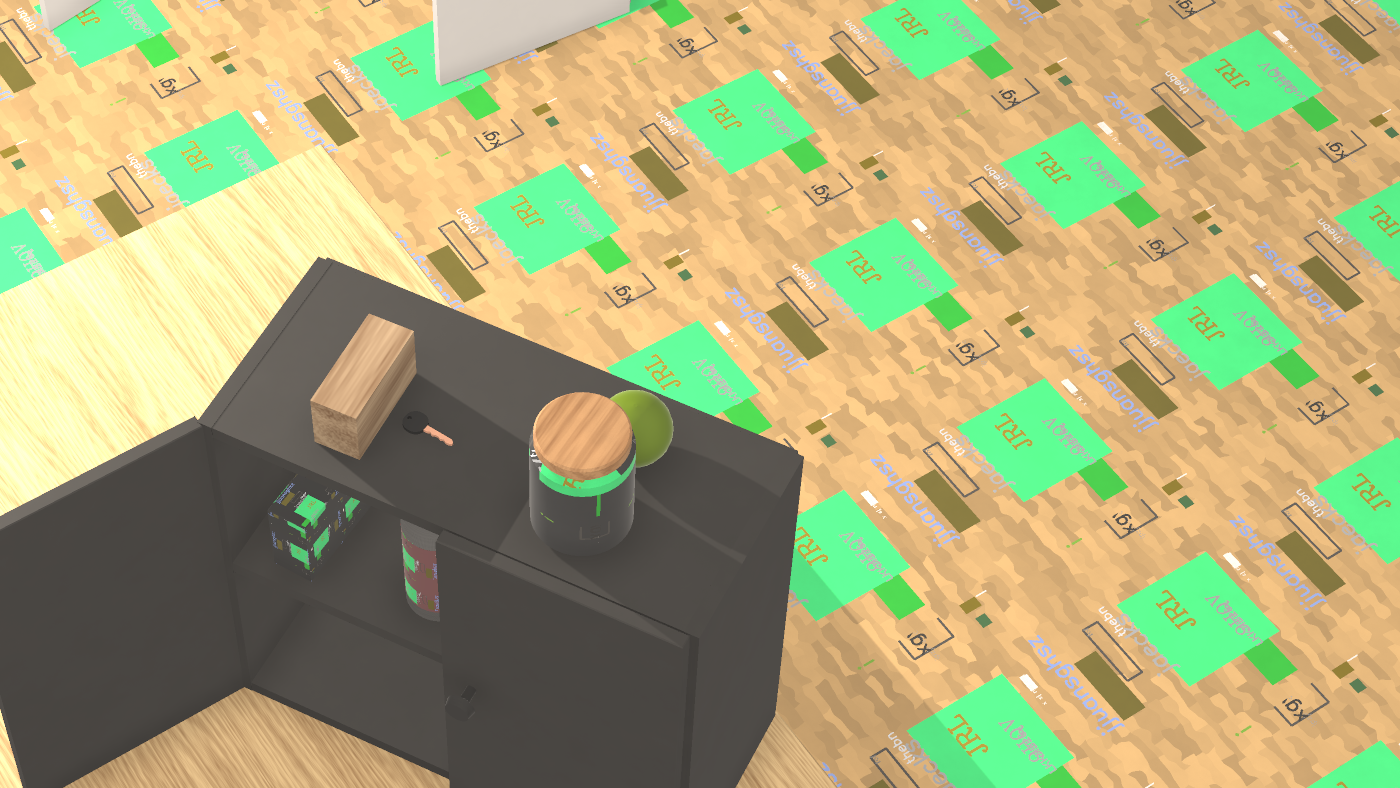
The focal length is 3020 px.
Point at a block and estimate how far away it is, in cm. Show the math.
Position in the image: (363, 386)
Edges: (325, 445), (402, 327)
Size in pixels = sqrt((402 - 325)^2 + (445 - 327)^2) = 141 px
Actual size: about 12.1 cm
Depth = focal length * actual size / size in pixels = 3020 * 12.1 / 141 = 259.2 cm
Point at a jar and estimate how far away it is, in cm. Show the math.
Position in the image: (582, 474)
Edges: (582, 392), (582, 555)
Size in pixels = 555 - 392 = 163 px
Actual size: about 14.2 cm
Depth = focal length * actual size / size in pixels = 3020 * 14.2 / 163 = 263.1 cm
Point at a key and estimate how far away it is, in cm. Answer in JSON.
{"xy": [422, 426], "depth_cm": 262.5}
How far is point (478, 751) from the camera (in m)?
2.812
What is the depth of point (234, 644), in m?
2.902
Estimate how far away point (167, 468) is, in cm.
263.3
